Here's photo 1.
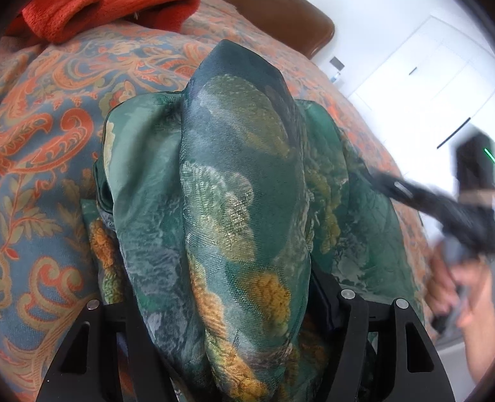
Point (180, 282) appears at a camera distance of 6 cm.
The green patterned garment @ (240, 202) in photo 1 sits 6 cm from the camera.
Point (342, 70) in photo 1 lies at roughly 151 cm from the camera.
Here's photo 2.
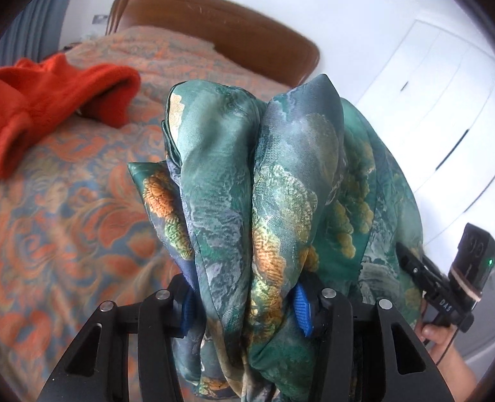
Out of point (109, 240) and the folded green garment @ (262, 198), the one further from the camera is point (109, 240).
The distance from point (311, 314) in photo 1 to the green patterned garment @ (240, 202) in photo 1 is 6 cm.
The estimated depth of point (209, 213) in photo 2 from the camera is 8 cm.
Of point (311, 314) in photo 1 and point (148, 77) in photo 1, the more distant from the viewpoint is point (148, 77) in photo 1.
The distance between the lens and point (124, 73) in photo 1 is 14 cm.
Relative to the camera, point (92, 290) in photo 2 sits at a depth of 14 cm.
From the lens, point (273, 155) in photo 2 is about 8 cm away.
